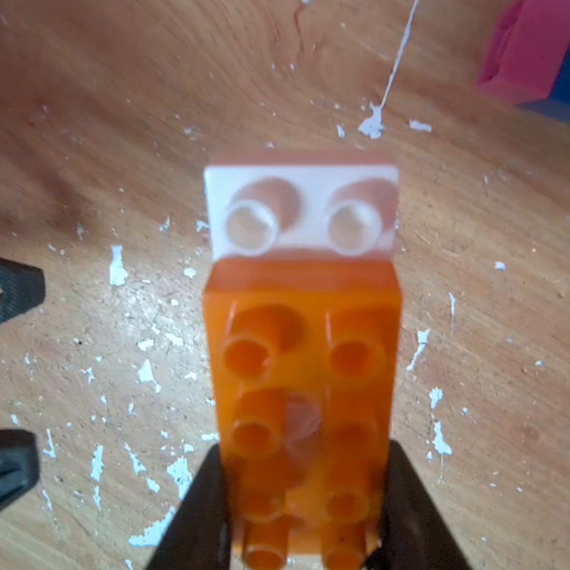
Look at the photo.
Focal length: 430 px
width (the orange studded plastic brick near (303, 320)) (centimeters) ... 3.1
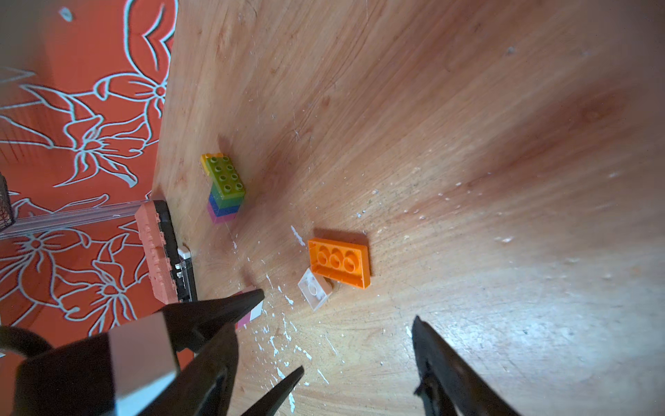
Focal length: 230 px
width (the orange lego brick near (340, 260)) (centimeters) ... 3.6
